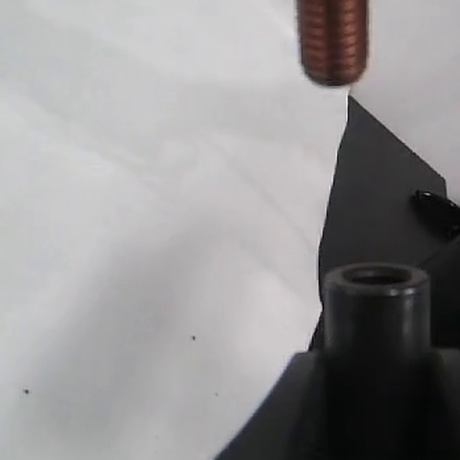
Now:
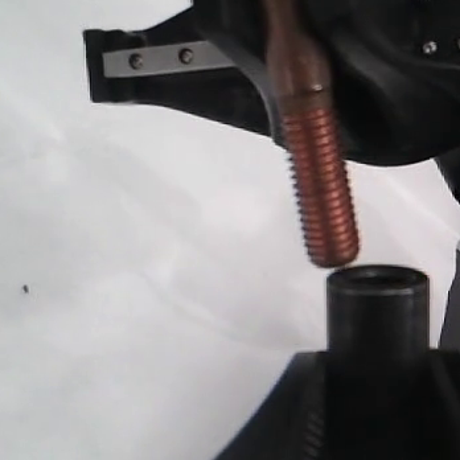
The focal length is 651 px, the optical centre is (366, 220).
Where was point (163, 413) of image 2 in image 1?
[17, 317]
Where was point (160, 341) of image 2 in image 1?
[7, 233]
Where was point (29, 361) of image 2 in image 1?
out of view
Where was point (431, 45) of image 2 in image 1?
moved
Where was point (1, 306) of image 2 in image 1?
out of view
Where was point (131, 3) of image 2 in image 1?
out of view
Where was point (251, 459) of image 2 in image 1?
on the gripper
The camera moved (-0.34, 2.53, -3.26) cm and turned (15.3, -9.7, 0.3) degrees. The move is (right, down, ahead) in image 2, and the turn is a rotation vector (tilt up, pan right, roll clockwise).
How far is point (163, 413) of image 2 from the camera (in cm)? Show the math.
Match in image 1: (17, 317)
Lens distortion: small
With the camera's turn undone = (17, 317) rotated by (-15.3, 9.7, -0.3) degrees = (129, 494)
Shift in y = 494 − 413 = 81 px
Pixels from centre = 494 − 220 = 274 px
Depth = (focal length × move down − pixels from centre × move ahead) / shift = (651 × 2.53 − 274 × (-3.26)) / 81 = (1647.03 − (-893.24)) / 81 = 2540.27 / 81 = 31.4 cm
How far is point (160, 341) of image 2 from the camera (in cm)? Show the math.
Match in image 1: (7, 233)
Lens distortion: small
With the camera's turn undone = (7, 233) rotated by (-15.3, 9.7, -0.3) degrees = (129, 406)
Shift in y = 406 − 341 = 65 px
Pixels from centre = 406 − 220 = 186 px
Depth = (focal length × move down − pixels from centre × move ahead) / shift = (651 × 2.53 − 186 × (-3.26)) / 65 = (1647.03 − (-606.36)) / 65 = 2253.39 / 65 = 34.7 cm
